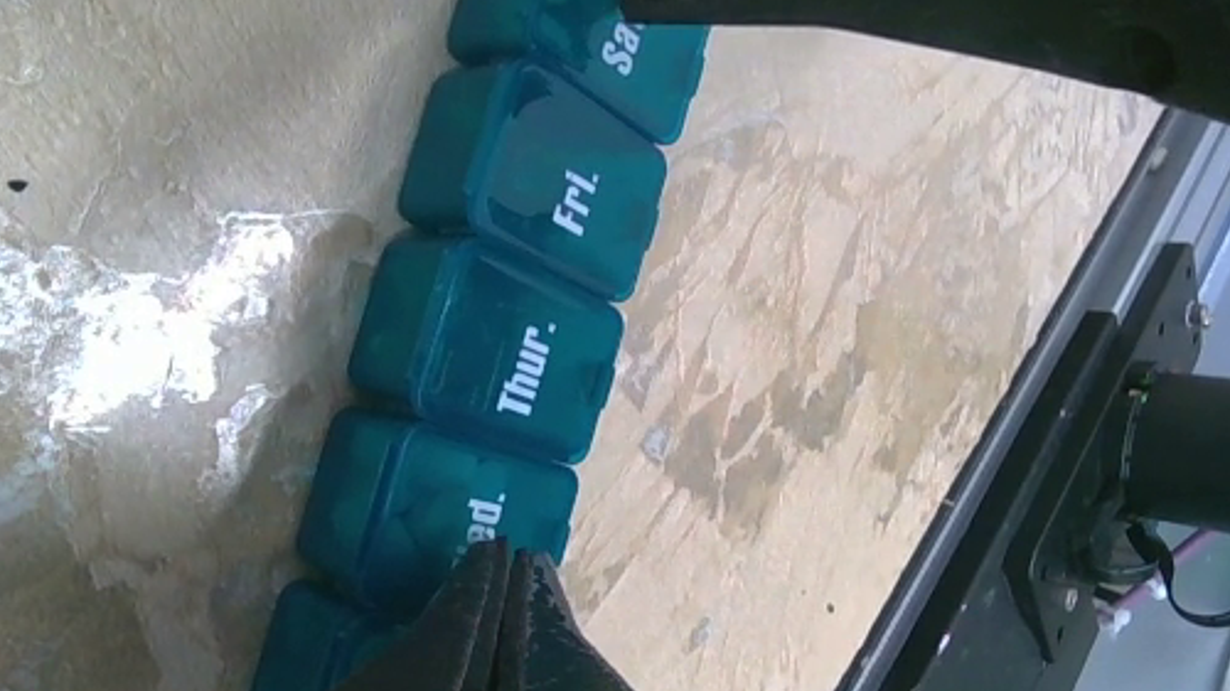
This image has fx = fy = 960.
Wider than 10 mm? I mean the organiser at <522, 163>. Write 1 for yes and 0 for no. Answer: 1
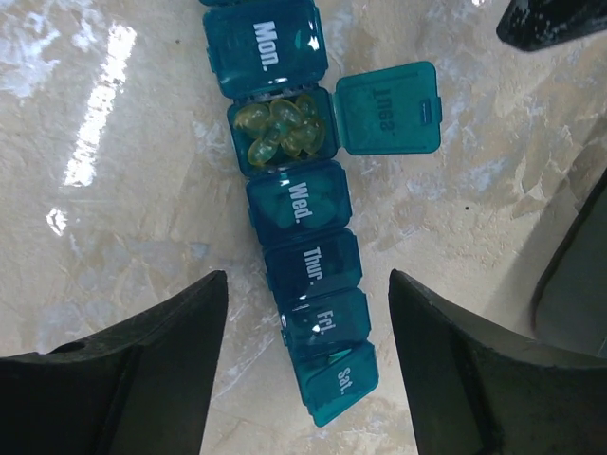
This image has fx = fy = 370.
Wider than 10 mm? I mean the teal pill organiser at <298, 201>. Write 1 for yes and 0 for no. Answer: 1
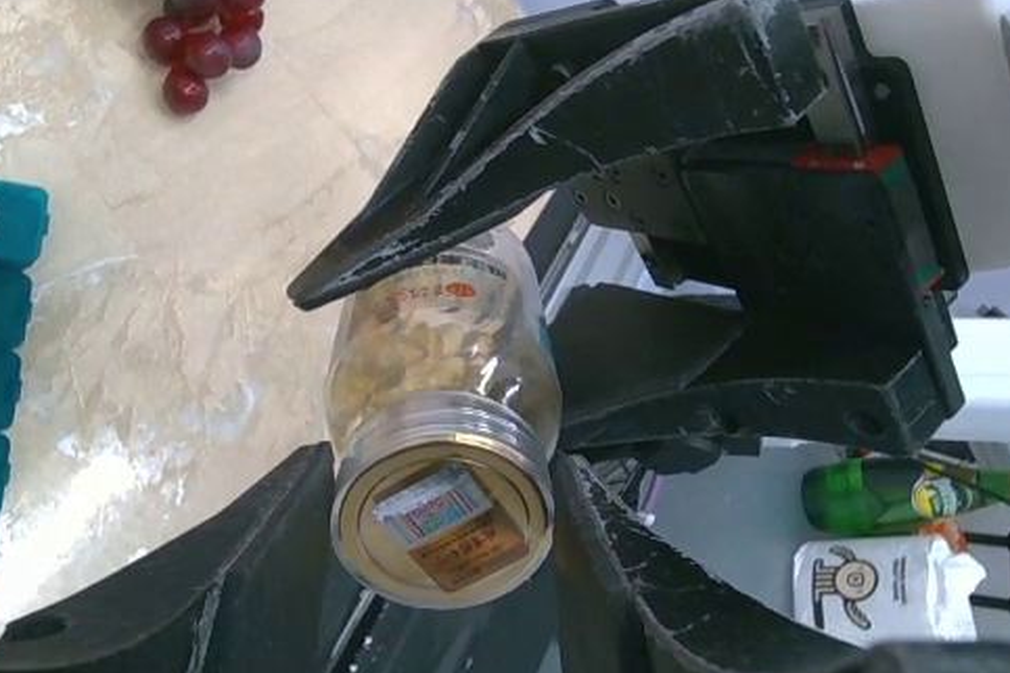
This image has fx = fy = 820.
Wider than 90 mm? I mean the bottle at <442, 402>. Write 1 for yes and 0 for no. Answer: 0
